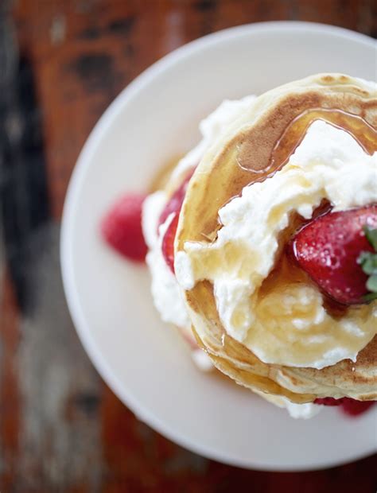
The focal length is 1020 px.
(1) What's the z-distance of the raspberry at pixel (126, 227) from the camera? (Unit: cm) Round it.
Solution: Maybe 39 centimetres.
